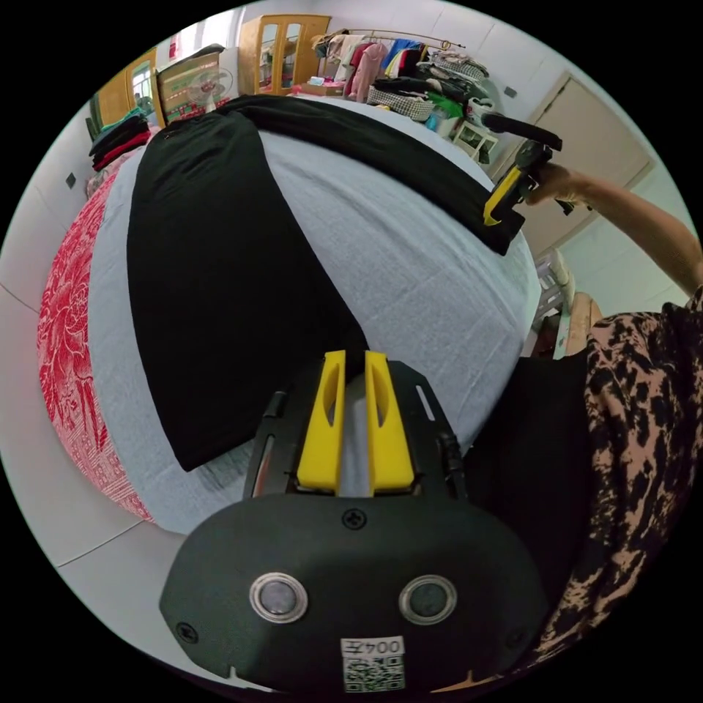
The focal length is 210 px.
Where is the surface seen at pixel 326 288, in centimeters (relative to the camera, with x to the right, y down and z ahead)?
(-2.9, -7.0, 20.0)

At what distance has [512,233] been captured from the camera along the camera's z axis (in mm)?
308

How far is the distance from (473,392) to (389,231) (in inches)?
9.51

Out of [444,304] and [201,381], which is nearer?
[201,381]

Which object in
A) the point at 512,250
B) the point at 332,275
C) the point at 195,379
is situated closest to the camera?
the point at 195,379

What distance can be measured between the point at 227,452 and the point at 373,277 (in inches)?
9.54

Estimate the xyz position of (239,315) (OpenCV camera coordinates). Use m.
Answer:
(-0.112, -0.040, 0.178)

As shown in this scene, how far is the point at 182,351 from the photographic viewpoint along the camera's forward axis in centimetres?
16.1

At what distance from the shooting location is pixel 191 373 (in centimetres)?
15.9

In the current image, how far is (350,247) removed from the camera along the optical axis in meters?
0.238

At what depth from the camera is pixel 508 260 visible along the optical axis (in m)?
0.312

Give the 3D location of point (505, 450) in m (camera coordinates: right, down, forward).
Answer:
(0.174, 0.107, 0.190)

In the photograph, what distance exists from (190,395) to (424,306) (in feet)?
0.883

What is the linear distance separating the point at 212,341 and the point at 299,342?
3.37 inches

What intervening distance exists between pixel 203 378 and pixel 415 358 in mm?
215

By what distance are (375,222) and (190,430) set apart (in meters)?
0.331

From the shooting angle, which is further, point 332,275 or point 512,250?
point 512,250

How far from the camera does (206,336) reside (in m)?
0.169

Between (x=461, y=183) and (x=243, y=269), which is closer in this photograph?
(x=243, y=269)

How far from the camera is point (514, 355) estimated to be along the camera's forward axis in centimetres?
26.1

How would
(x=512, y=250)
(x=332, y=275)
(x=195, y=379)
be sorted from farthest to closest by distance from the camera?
(x=512, y=250)
(x=332, y=275)
(x=195, y=379)

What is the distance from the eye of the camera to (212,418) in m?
0.156

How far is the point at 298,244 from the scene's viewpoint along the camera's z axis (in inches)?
8.10
